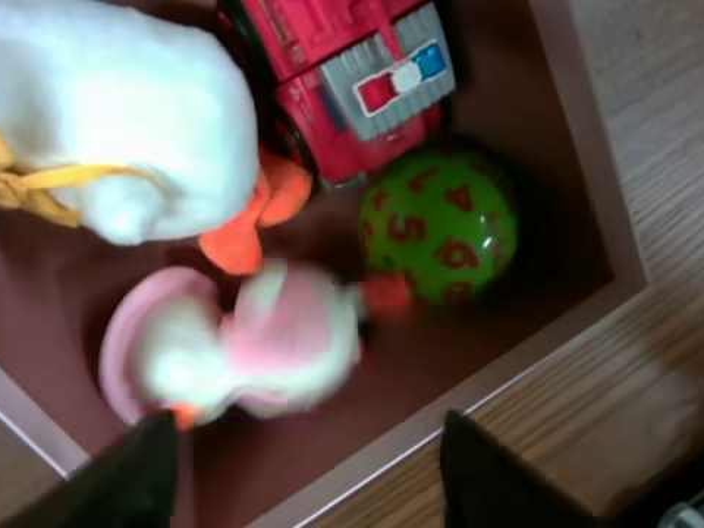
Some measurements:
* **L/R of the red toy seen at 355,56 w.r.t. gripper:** right
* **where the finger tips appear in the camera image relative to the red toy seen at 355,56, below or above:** below
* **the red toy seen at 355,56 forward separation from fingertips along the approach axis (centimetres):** 8.3
